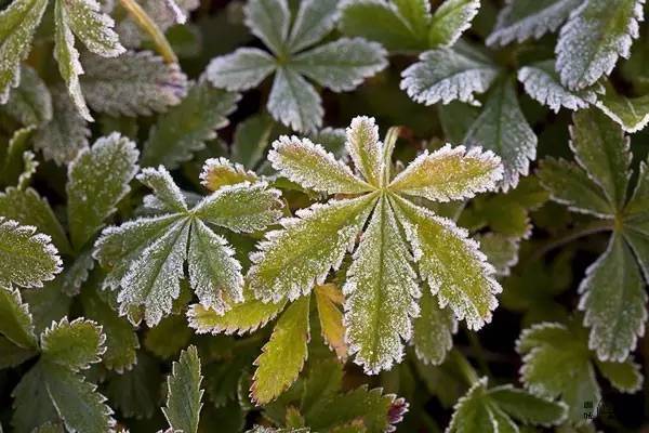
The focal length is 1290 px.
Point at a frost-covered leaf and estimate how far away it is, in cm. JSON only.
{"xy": [450, 264], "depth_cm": 39.9}
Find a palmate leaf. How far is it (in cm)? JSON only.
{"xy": [179, 243], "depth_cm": 40.6}
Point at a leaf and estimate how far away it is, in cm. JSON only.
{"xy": [380, 293], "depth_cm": 39.8}
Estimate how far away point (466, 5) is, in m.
0.440
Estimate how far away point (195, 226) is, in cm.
40.7
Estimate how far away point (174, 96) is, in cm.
47.8
